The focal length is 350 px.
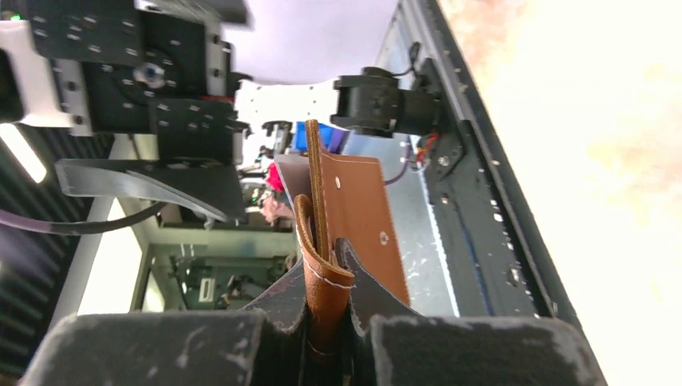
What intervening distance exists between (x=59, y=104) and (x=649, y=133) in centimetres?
38.2

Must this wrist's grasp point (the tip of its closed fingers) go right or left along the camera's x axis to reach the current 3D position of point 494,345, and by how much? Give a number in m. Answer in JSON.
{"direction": "right", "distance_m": 0.018}

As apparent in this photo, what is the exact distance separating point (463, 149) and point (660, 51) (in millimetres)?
219

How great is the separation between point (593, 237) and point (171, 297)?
5.44 meters

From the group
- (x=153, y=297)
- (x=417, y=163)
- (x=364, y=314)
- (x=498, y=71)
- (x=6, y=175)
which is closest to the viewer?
(x=364, y=314)

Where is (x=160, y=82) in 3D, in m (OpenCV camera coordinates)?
(-0.111, -0.069, 0.211)

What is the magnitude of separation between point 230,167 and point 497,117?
12.17 inches

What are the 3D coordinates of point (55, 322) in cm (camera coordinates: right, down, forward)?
(-268.0, 119.7, 322.6)

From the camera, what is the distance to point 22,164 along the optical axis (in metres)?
2.73

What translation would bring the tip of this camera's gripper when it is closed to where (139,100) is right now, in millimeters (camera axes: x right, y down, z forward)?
(-121, -79, 64)

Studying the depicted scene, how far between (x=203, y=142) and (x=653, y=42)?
0.32 metres

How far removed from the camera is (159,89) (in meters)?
0.21

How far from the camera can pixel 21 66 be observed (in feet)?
0.63

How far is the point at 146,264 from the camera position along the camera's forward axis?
15.380 ft

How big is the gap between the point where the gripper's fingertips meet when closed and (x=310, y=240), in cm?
5.3

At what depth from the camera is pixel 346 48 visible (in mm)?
757

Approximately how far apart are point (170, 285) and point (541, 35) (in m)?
5.37

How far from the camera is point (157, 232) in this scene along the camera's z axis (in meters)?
4.72

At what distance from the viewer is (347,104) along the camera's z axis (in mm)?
466

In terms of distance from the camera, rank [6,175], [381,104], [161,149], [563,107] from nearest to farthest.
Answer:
[161,149], [563,107], [381,104], [6,175]

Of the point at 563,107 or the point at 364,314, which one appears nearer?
the point at 364,314

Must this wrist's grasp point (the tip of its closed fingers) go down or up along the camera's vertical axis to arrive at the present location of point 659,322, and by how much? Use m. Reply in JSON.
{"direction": "down", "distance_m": 0.063}

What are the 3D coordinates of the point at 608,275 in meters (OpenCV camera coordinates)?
(0.203, 0.061, 0.261)

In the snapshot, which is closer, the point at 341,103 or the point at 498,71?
the point at 498,71

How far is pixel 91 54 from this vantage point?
18.5cm

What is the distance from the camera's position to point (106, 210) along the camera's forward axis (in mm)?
3922
